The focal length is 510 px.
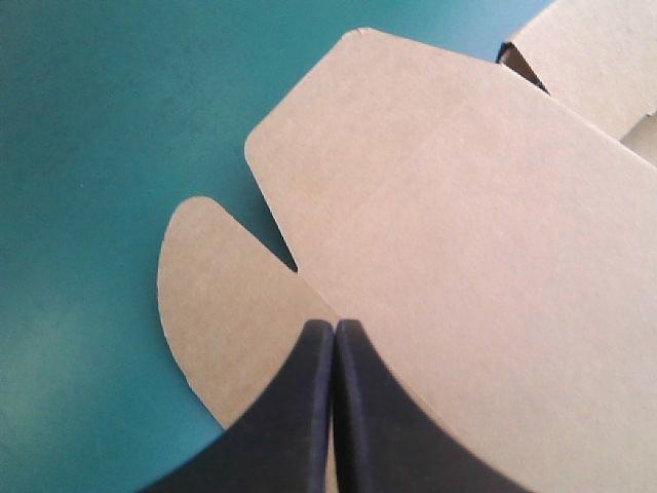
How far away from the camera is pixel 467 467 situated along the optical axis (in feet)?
0.214

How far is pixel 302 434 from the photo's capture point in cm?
7.3

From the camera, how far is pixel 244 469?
63mm

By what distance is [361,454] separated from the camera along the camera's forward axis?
6.9cm

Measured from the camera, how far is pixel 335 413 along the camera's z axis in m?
0.101

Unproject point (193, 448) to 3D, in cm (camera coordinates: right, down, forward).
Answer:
(-7.8, 13.1, 29.8)

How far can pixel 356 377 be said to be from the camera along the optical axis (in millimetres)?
91

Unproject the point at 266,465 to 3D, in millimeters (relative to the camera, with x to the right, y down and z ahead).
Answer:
(-8, 31, 64)

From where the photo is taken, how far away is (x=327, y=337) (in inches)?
4.22

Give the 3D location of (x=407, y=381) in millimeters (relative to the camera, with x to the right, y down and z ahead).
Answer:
(42, 84, 269)

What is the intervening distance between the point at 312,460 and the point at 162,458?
0.881 ft

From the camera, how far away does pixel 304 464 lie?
6.5cm

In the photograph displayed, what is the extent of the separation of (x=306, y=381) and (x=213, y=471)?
0.094ft

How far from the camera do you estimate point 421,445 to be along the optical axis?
2.79 inches
